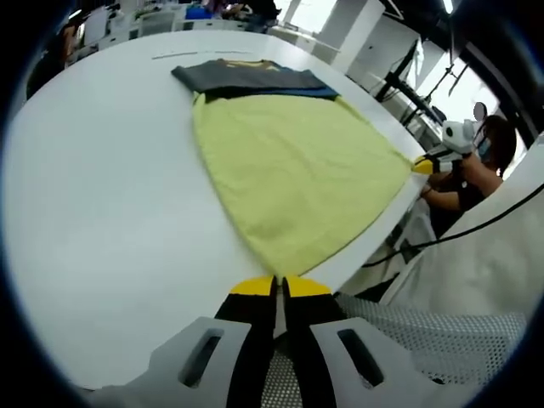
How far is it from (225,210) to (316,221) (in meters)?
0.084

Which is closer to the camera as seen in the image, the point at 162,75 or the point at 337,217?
the point at 337,217

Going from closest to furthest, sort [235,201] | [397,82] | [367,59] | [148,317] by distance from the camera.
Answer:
[148,317], [235,201], [397,82], [367,59]

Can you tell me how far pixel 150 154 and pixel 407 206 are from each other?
363 mm

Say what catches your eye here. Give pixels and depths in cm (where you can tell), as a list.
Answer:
- black cable (474, 229)
- white round table (102, 187)
- person (480, 166)
- yellow-green garment (298, 170): 19.5 cm

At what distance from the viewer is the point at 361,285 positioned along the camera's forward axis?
0.811m

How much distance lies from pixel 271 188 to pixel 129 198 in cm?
13.7

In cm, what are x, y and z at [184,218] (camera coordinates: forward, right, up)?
(13.3, -7.7, -1.3)

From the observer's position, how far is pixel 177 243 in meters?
0.121

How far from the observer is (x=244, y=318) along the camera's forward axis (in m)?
0.066

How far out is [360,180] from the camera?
22.6 cm

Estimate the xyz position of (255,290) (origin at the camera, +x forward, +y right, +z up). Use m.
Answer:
(0.089, -0.013, -0.048)

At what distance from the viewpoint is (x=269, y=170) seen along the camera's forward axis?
0.181 m

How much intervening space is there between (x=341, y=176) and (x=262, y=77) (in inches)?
9.85

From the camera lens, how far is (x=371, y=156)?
0.271 meters

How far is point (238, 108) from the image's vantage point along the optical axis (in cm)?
22.6

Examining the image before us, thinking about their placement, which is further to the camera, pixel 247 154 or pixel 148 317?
pixel 247 154

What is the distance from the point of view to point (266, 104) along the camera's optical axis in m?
0.250
